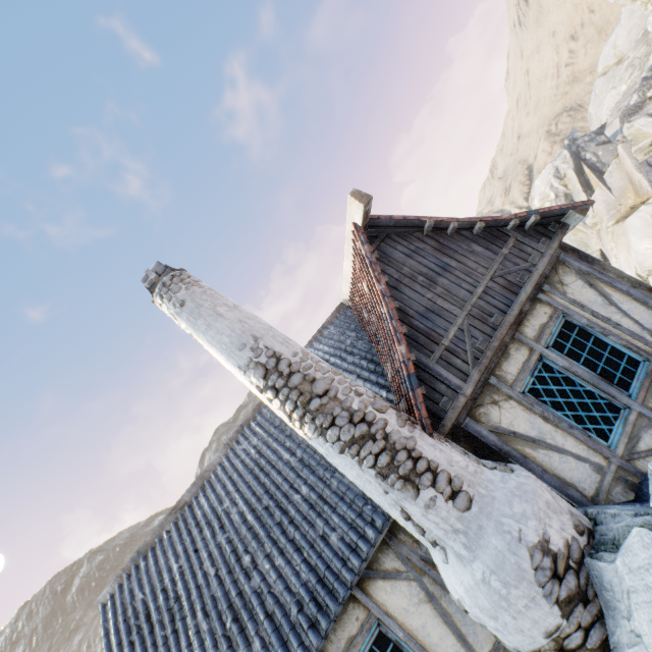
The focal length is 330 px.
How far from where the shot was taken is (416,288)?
5.21 m

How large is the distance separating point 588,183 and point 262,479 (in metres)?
32.5

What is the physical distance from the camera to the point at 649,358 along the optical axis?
15.9 feet

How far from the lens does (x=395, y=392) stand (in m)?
5.34

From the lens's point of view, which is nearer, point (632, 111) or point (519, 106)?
point (632, 111)

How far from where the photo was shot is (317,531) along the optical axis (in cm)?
475

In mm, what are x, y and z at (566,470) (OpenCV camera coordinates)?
(3196, 1912, 4324)

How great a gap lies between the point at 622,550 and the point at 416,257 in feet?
13.8

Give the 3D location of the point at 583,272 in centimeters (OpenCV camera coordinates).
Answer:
(431, -90, 546)

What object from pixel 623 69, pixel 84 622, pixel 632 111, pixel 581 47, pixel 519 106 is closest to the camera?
pixel 632 111

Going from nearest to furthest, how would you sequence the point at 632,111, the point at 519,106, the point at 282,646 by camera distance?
the point at 282,646 < the point at 632,111 < the point at 519,106

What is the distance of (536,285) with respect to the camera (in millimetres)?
5324

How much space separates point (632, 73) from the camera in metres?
25.7

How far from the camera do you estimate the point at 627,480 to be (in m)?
4.25

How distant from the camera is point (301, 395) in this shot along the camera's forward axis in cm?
420

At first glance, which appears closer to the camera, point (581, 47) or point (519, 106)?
point (581, 47)

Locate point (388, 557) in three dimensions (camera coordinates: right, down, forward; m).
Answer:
(0.87, 3.21, 4.52)

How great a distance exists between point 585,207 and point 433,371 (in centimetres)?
386

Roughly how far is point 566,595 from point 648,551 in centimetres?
89

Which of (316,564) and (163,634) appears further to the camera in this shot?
(163,634)

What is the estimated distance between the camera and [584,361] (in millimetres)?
4883

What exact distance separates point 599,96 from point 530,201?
37.4 feet

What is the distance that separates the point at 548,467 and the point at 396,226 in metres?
4.16
